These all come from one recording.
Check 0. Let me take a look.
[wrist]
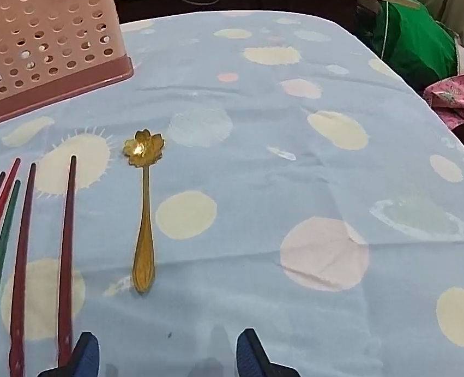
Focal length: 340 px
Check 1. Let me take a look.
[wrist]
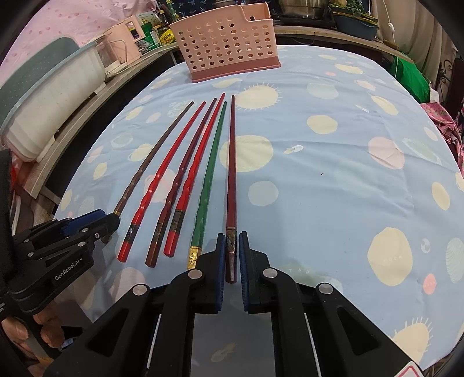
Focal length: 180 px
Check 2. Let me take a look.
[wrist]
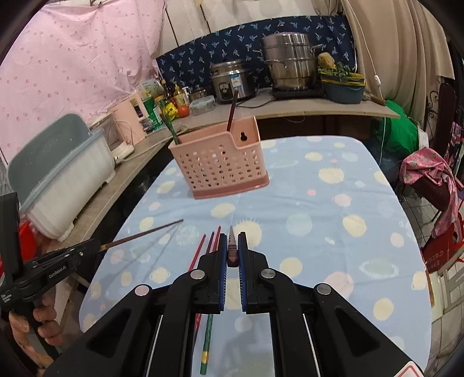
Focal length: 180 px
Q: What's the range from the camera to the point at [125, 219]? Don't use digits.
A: Seventy-nine centimetres.
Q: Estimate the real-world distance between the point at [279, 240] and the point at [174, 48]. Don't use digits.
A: One hundred forty-six centimetres.
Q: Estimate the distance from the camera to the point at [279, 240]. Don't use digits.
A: Twenty-nine centimetres.
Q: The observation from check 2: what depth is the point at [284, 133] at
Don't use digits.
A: Eighty-two centimetres.
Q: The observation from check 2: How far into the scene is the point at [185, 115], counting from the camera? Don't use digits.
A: One hundred centimetres.
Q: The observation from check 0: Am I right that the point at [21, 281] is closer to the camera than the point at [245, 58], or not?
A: Yes.
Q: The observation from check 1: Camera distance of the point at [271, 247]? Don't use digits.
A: Twelve centimetres.
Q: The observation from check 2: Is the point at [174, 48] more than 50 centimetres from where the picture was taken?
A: Yes.
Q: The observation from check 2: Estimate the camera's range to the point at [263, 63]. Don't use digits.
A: Ninety-nine centimetres.
